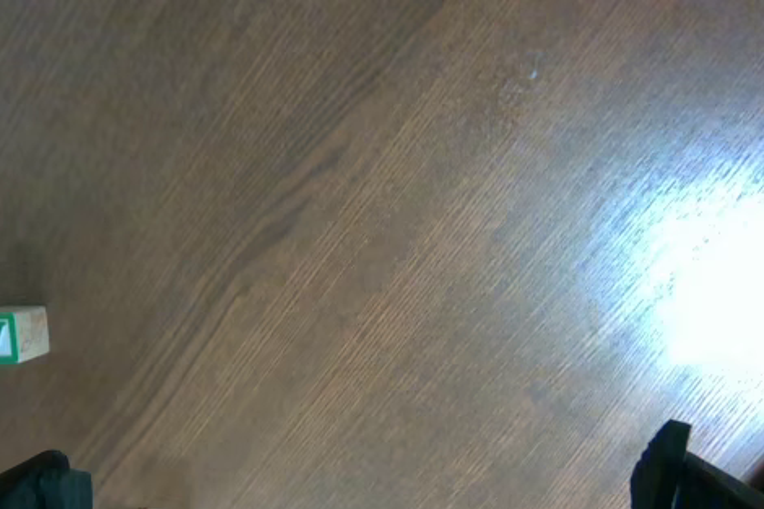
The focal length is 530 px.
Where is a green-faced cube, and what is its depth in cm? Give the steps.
Pixel: (7, 330)
Endpoints: (8, 306), (8, 363)
Span in the image = 363 - 306 = 57 px
Actual span: about 3.3 cm
Distance = focal length * actual span / span in the image = 530 * 3.3 / 57 = 30.7 cm
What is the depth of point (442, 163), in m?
0.303
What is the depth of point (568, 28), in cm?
29.0
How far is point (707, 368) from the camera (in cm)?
30.5
